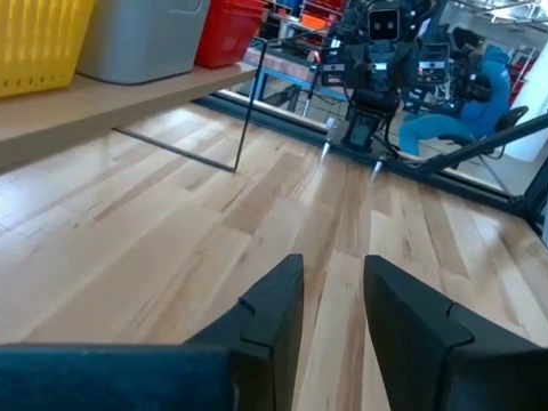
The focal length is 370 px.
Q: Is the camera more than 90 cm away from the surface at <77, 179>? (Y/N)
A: N
